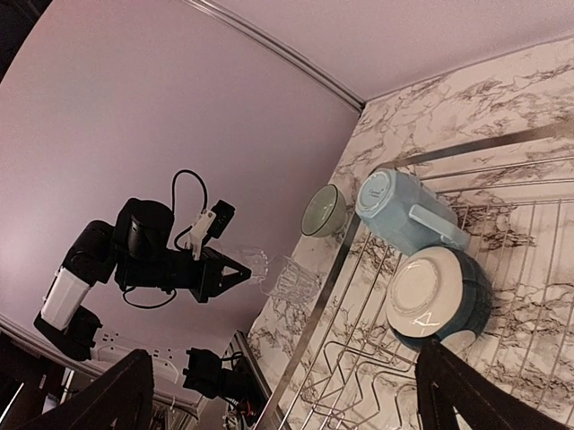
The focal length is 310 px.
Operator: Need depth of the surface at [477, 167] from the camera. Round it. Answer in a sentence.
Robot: I'd say 36 centimeters.
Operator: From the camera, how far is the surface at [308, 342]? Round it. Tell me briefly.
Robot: Somewhere near 51 centimeters.
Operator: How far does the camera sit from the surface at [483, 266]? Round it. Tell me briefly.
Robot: 29 centimeters.
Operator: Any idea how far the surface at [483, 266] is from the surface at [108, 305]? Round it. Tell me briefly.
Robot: Looks like 80 centimeters.
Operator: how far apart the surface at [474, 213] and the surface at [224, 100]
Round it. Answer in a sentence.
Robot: That's roughly 64 centimeters.
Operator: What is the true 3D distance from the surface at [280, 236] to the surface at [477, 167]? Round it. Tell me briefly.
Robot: Roughly 54 centimeters.
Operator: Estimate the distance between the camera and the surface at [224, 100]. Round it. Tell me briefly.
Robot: Roughly 75 centimeters from the viewpoint.
